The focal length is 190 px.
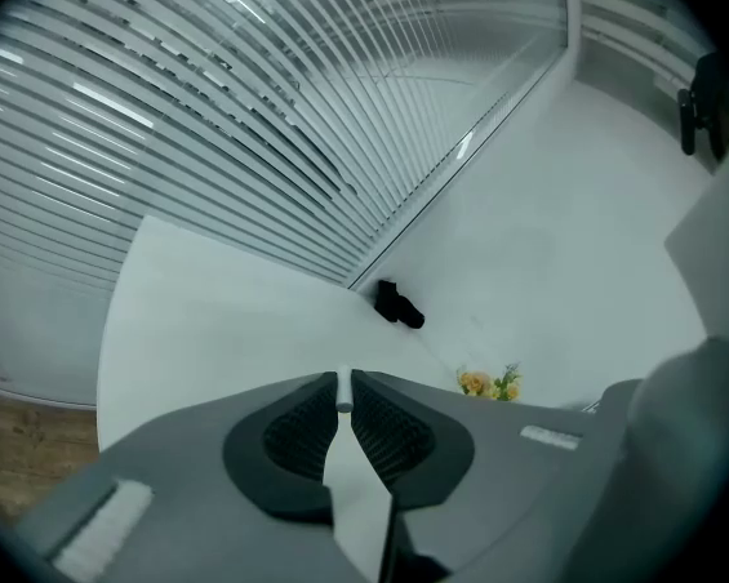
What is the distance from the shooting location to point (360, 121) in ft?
0.882

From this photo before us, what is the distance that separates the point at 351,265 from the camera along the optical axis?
0.561 meters

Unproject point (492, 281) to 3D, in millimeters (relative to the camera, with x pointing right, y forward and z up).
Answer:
(481, 670, 30)

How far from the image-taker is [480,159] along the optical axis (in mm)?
495

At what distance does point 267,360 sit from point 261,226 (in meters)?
0.233

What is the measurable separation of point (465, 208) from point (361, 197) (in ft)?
1.604

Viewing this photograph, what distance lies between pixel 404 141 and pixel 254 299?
43.9 centimetres

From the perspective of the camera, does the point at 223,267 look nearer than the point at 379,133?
Yes

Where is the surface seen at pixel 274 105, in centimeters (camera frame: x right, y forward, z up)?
(-11.6, 17.5, 24.8)

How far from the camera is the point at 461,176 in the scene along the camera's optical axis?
50.4 centimetres

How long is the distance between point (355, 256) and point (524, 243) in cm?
64.9

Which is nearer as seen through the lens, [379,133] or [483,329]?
[379,133]

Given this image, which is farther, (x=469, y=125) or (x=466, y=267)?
(x=466, y=267)

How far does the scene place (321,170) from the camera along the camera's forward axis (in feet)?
0.960

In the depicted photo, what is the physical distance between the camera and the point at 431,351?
2.407ft

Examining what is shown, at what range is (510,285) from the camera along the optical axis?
636 millimetres

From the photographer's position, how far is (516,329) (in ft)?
1.980

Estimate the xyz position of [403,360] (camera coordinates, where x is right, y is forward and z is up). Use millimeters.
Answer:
(93, 452, -165)

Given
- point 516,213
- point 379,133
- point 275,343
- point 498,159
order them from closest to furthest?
point 275,343 → point 379,133 → point 498,159 → point 516,213

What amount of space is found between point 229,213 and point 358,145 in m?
0.257

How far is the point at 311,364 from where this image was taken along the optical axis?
222 millimetres

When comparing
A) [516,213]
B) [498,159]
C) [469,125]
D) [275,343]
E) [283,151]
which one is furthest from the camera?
[516,213]

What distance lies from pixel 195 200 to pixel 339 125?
0.836ft
